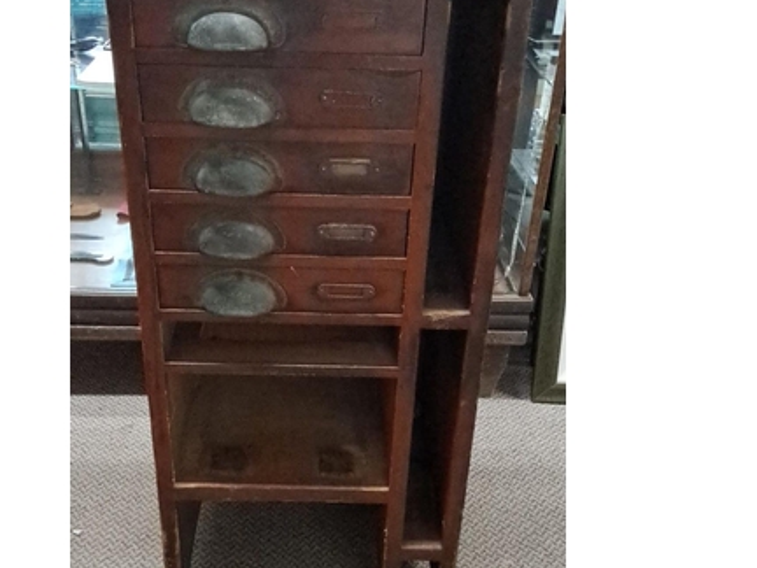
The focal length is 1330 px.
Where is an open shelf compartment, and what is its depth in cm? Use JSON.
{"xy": [281, 349], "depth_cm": 188.3}
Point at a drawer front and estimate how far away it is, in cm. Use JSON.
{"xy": [279, 20], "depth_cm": 158.0}
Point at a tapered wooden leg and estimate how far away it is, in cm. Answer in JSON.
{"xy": [179, 556], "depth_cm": 199.3}
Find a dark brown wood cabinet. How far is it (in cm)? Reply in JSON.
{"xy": [319, 174], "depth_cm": 167.8}
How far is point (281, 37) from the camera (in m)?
1.58
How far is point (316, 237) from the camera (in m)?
1.72
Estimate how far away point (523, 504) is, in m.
2.35
